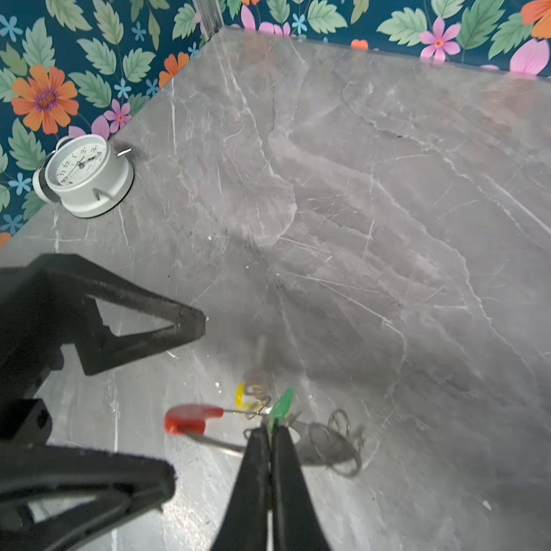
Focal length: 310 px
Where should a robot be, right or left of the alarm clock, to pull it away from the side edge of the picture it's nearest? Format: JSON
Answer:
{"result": "right"}
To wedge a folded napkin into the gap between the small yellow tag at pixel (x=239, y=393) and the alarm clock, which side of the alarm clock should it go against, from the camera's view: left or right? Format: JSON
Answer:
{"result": "right"}
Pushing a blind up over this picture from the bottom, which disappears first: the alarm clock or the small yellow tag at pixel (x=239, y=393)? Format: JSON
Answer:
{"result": "the small yellow tag"}
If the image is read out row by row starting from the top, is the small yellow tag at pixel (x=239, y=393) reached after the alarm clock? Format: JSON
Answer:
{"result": "yes"}
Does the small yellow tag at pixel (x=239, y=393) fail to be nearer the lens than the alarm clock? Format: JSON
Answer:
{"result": "no"}
